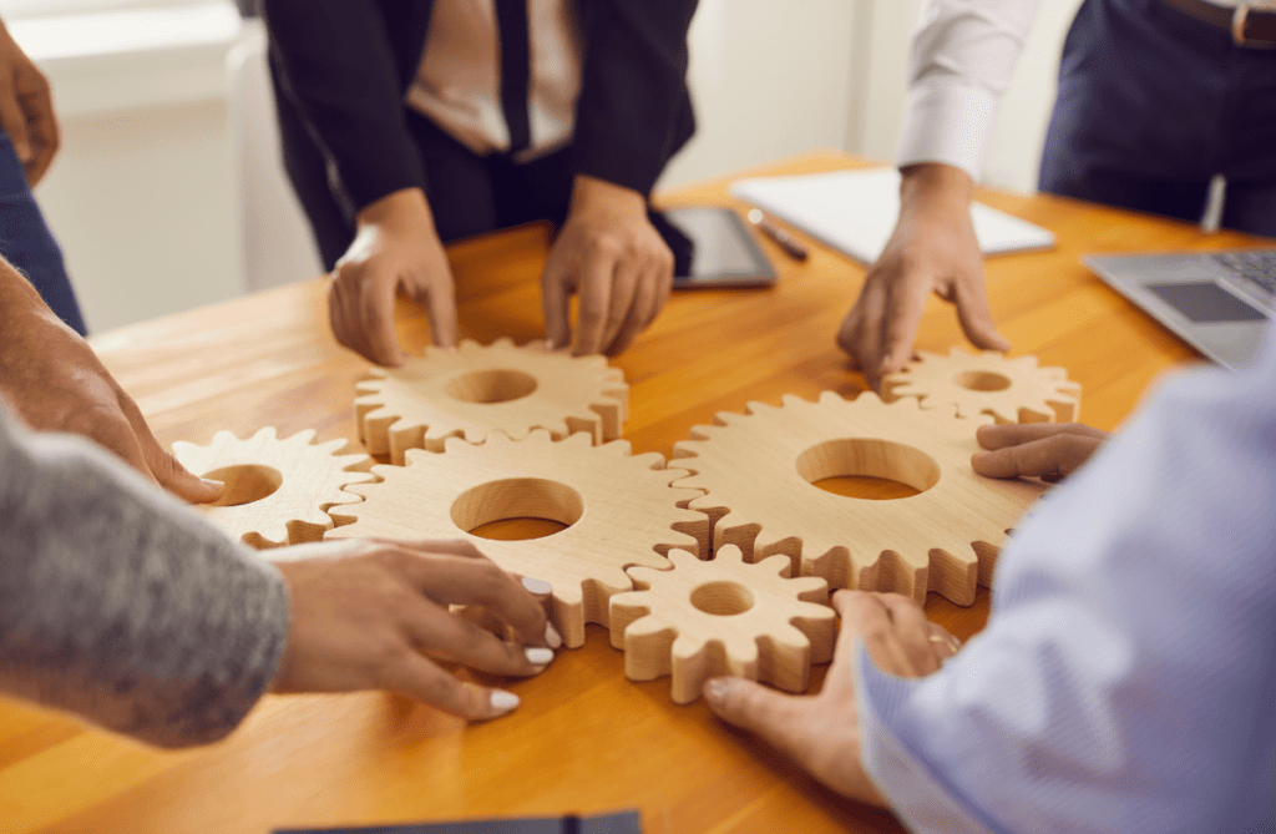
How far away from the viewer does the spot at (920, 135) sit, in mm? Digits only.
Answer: 1093
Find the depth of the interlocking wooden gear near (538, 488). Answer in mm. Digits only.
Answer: 852
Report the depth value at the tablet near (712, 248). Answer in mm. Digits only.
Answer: 1196
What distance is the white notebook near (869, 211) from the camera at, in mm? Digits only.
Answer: 1264
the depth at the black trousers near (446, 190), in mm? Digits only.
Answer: 1219
